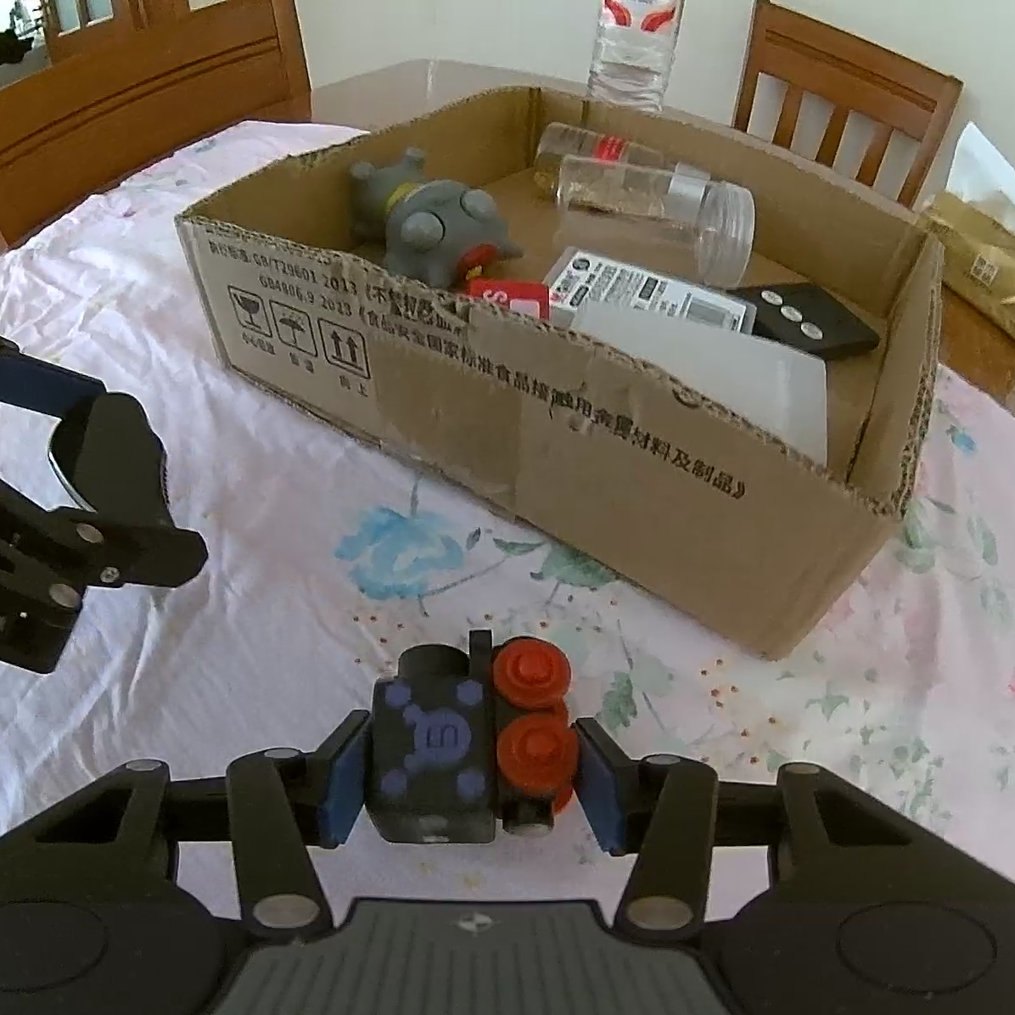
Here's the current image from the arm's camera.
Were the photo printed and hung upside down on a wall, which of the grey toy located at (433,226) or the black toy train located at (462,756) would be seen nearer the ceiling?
the black toy train
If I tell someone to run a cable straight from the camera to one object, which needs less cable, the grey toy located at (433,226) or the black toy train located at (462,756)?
the black toy train
